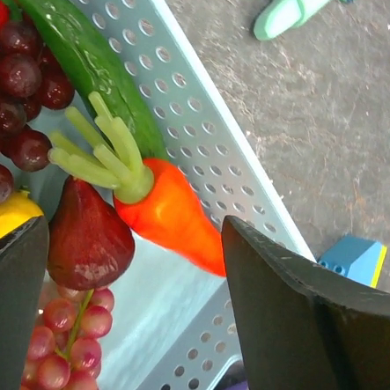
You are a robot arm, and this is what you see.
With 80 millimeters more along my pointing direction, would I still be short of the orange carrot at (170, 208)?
No.
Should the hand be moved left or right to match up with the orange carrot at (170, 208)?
My answer: right.
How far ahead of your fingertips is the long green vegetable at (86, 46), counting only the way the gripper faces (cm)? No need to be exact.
Looks like 8 centimeters.
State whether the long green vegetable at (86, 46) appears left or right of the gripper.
Left.
